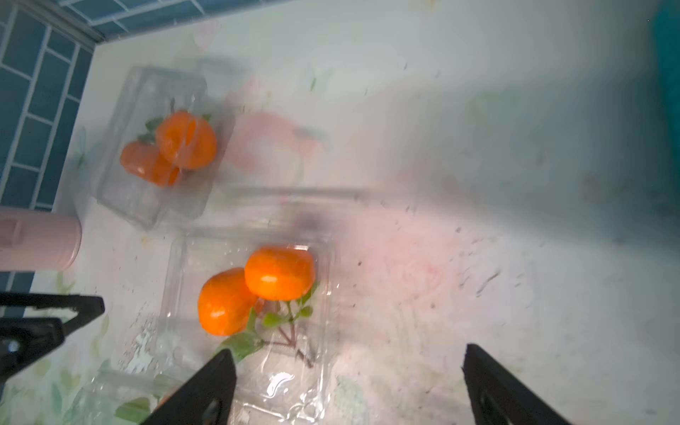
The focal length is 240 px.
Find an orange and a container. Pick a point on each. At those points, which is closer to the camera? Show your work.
Orange: at (279, 269), depth ≈ 21.3 cm
Container: at (282, 384), depth ≈ 25.4 cm
Compare the depths: 21.3 < 25.4
Closer: orange
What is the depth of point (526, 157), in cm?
21.7
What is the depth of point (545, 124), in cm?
21.7
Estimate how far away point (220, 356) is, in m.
0.087
